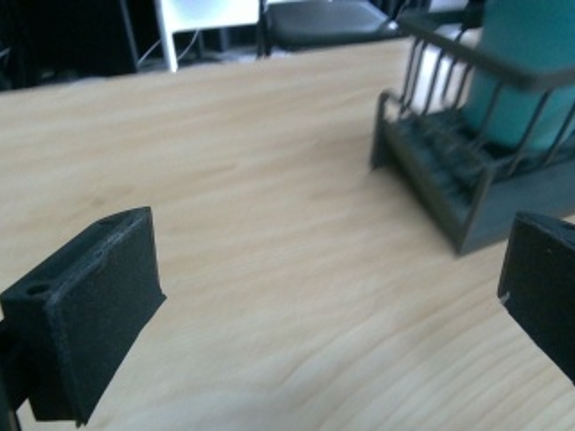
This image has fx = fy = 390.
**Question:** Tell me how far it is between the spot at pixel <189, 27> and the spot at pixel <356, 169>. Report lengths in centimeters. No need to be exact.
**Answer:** approximately 163 cm

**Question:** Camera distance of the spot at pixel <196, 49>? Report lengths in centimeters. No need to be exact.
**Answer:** approximately 202 cm

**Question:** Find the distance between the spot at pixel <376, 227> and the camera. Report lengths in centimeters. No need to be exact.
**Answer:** approximately 23 cm

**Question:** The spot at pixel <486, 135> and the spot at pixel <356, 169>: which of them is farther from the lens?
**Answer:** the spot at pixel <356, 169>

